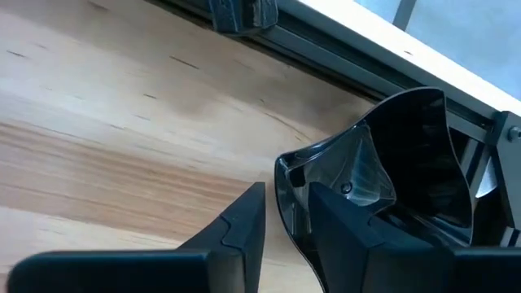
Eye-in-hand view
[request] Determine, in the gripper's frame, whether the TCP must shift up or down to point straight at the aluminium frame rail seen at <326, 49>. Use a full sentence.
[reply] Go up.
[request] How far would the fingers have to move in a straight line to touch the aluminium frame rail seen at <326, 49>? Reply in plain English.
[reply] Distance from the fingertips to the aluminium frame rail seen at <326, 49>: 0.065m.
